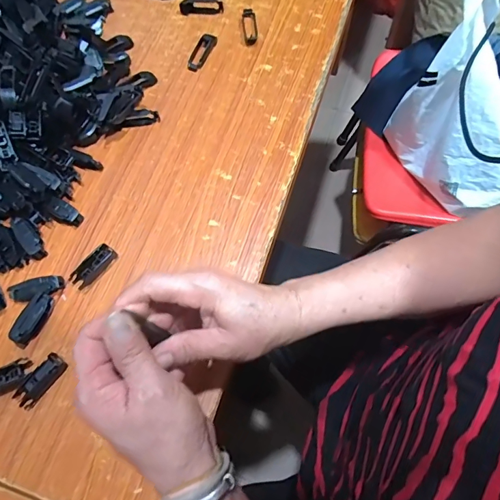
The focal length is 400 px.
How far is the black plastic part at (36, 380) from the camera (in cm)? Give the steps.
Endpoints: (62, 358), (19, 406)
True size ~ 5.7 cm
Apparent size = sqrt((62 - 19)**2 + (406 - 358)**2) = 64 px
Depth = focal length * true size / apparent size = 400 * 5.7 / 64 = 35.6 cm
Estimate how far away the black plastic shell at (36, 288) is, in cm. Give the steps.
Endpoints: (9, 296), (64, 279)
True size ~ 5.6 cm
Apparent size = sqrt((64 - 9)**2 + (296 - 279)**2) = 58 px
Depth = focal length * true size / apparent size = 400 * 5.6 / 58 = 38.6 cm
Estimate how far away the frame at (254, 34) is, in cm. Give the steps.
Endpoints: (247, 8), (252, 45)
True size ~ 4.7 cm
Apparent size = sqrt((252 - 247)**2 + (45 - 8)**2) = 37 px
Depth = focal length * true size / apparent size = 400 * 4.7 / 37 = 50.8 cm
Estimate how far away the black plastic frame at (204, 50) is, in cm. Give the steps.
Endpoints: (212, 35), (190, 70)
True size ~ 5.2 cm
Apparent size = sqrt((212 - 190)**2 + (70 - 35)**2) = 41 px
Depth = focal length * true size / apparent size = 400 * 5.2 / 41 = 50.7 cm
